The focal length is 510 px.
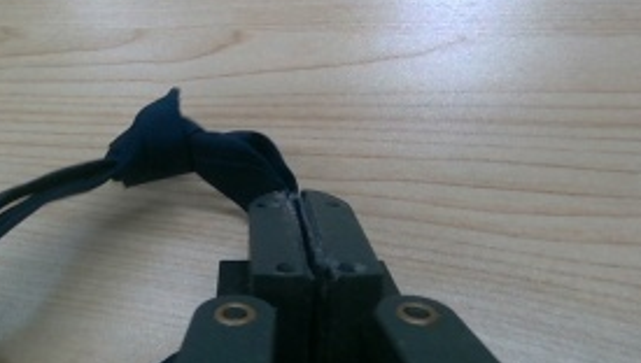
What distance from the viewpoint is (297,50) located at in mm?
153

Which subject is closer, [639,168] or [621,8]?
[639,168]

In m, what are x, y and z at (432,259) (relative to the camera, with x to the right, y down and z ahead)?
(0.024, 0.017, 0.115)

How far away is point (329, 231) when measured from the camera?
85mm

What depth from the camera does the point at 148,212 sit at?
4.85 inches

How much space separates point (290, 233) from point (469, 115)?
7.2 centimetres

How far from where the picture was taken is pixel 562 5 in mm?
159

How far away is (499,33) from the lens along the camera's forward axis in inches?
6.04

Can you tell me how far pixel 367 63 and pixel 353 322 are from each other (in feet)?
0.301

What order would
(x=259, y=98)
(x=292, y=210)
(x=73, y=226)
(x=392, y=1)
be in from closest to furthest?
(x=292, y=210)
(x=73, y=226)
(x=259, y=98)
(x=392, y=1)

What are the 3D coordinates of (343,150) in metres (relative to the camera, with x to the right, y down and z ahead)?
(0.005, -0.008, 0.132)

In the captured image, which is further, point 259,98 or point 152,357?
point 259,98

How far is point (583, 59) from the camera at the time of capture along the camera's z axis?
14.7 centimetres

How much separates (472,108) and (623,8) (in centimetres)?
5.8

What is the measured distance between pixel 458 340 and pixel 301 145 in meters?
0.077

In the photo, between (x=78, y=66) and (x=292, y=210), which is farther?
(x=78, y=66)

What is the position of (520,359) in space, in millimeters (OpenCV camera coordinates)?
(39, 35, 103)

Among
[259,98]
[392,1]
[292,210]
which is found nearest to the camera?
[292,210]

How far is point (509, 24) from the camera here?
0.155 meters

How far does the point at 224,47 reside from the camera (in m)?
0.156

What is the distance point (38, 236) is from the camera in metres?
0.120
